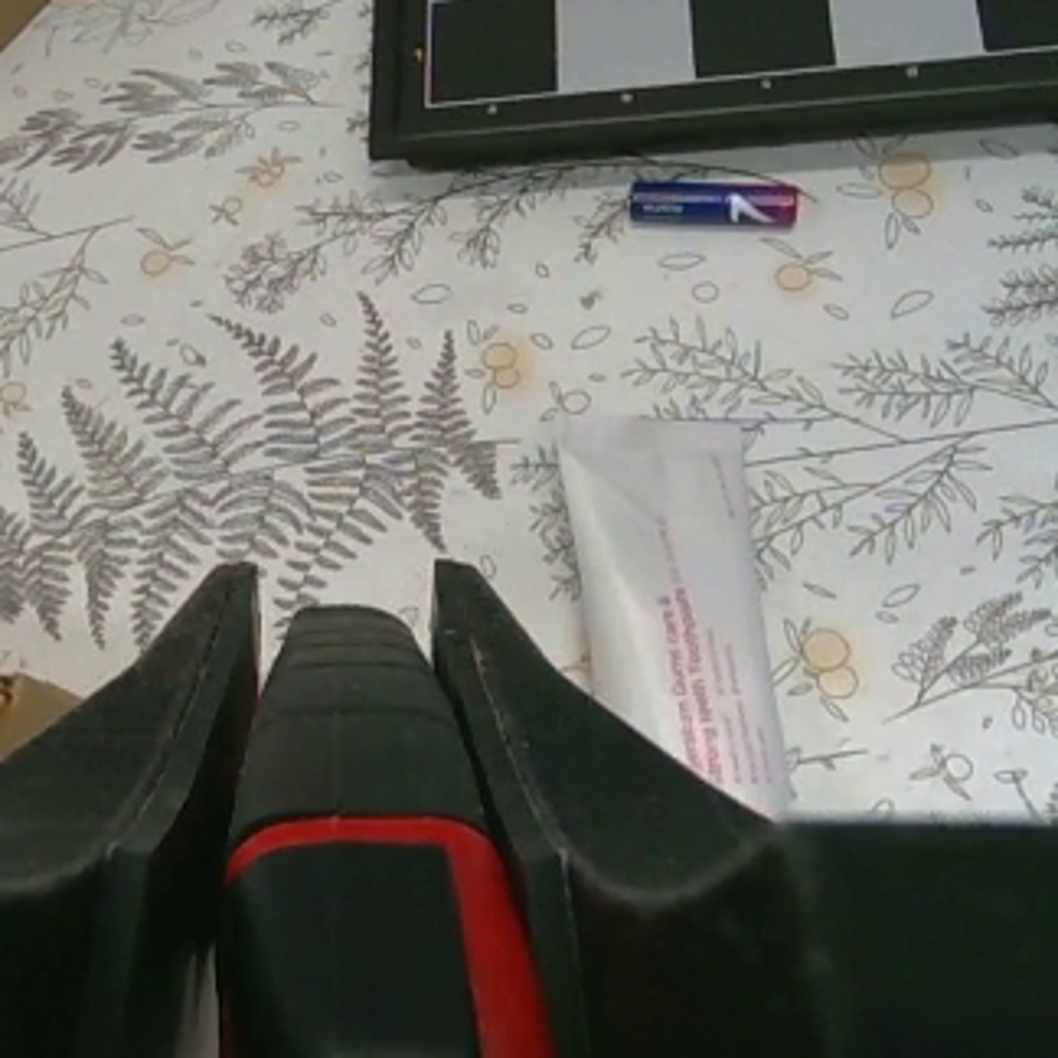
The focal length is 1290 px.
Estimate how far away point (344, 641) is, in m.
0.122
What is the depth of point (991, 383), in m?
0.310
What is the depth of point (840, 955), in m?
0.034
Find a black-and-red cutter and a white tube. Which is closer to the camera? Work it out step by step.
Black-and-red cutter: at (360, 942), depth: about 6.8 cm
White tube: at (687, 615), depth: about 28.4 cm
Depths: 6.8 < 28.4
Closer: black-and-red cutter
